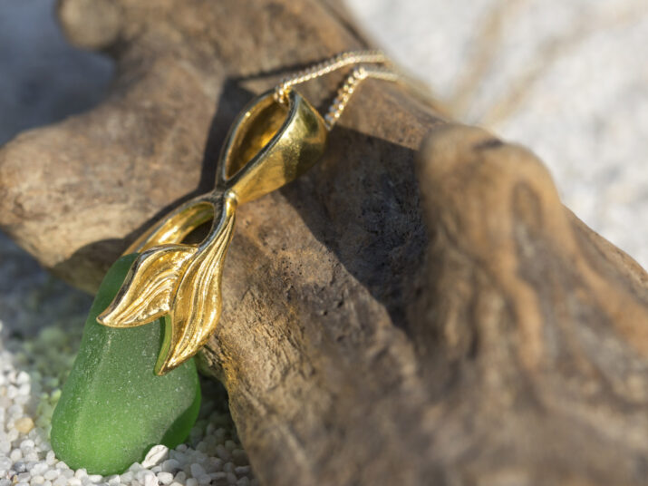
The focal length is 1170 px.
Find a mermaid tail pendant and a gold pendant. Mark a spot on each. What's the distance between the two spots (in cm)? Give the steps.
Mermaid tail pendant: at (181, 286), depth ~ 9.3 cm
Gold pendant: at (239, 181), depth ~ 9.7 cm
Gap across the image ~ 1.0 cm
Depth gap = 9.7 - 9.3 = 0.4 cm
Straight-line distance = sqrt(gap across the image**2 + depth gap**2) = sqrt(1.0**2 + 0.4**2) = 1.1 cm
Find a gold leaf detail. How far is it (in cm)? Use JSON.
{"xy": [148, 286], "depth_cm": 9.2}
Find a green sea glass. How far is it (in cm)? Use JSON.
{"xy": [121, 393], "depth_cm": 9.5}
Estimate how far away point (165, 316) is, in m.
0.095
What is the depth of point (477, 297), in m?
0.081
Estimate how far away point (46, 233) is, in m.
0.105
